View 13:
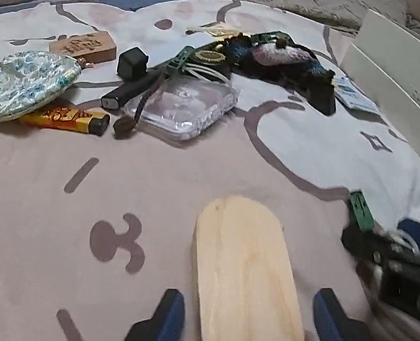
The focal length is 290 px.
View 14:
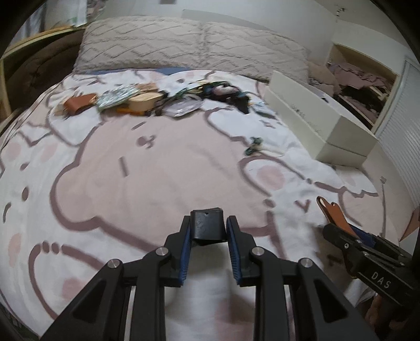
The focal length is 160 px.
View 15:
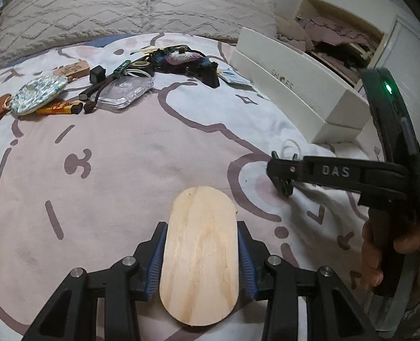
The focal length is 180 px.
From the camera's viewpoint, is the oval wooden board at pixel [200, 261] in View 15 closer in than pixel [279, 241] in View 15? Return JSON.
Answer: {"result": true}
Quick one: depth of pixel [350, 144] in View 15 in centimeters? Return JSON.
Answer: {"result_cm": 33.4}
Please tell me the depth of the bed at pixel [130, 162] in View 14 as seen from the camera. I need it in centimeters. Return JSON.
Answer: {"result_cm": 18.9}
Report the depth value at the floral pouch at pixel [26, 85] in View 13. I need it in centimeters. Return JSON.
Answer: {"result_cm": 20.7}
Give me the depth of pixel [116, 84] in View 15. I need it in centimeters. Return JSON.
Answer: {"result_cm": 21.0}
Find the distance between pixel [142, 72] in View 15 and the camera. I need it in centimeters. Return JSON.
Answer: {"result_cm": 22.0}
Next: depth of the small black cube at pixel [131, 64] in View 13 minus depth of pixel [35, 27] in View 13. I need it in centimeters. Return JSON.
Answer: {"result_cm": -6.8}
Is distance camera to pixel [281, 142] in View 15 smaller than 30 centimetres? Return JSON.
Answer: {"result": true}
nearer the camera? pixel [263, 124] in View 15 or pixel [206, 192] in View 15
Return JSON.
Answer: {"result": "pixel [206, 192] in View 15"}
